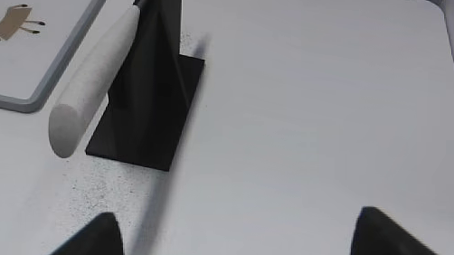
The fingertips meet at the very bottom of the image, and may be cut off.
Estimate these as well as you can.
How far from the tips of my gripper is the black stand at (154, 88)? Report lengths in cm. Answer: 31
